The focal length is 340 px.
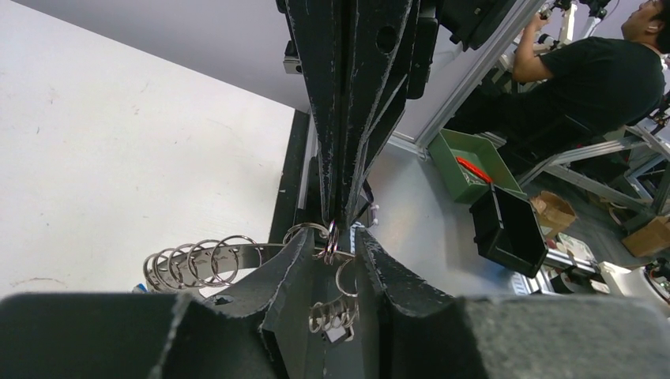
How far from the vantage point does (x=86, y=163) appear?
47.2 centimetres

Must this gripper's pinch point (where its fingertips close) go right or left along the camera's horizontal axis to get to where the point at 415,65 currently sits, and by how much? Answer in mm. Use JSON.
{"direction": "right", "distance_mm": 40}

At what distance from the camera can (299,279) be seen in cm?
10.8

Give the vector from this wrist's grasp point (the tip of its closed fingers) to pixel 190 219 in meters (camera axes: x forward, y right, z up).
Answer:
(0.334, -0.208, -0.018)

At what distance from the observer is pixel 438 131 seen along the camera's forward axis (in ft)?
2.799

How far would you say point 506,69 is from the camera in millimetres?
1818

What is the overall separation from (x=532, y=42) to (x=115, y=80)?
1.671 meters

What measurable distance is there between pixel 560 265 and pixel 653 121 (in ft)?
8.222

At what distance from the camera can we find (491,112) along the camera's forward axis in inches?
78.89

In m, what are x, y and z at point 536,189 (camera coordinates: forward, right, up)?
(2.926, 1.692, 0.034)

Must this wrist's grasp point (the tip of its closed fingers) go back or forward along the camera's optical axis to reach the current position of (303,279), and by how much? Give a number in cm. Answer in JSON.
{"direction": "back", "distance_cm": 3.5}

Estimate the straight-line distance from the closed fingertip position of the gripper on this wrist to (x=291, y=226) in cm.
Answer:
41.0

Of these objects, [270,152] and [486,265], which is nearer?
[270,152]

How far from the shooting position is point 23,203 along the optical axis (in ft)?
1.328

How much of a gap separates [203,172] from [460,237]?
0.516 meters

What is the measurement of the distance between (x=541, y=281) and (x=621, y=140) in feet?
9.186

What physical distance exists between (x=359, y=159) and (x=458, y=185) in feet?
2.247

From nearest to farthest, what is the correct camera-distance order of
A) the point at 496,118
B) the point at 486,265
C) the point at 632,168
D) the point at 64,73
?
the point at 64,73 < the point at 486,265 < the point at 496,118 < the point at 632,168

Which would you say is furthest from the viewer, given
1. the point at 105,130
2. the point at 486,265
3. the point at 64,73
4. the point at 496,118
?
the point at 496,118

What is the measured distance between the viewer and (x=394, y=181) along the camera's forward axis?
0.751 meters

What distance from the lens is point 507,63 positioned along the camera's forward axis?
1730mm

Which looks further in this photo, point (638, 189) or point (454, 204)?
point (638, 189)

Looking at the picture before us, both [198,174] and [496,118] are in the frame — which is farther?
[496,118]

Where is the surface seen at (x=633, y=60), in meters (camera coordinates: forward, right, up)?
(1.369, 1.189, 0.536)

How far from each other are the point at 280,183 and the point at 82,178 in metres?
0.283

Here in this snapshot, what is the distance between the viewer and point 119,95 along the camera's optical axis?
576 millimetres

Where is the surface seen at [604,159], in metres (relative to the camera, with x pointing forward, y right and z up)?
(2.968, 2.321, 0.291)
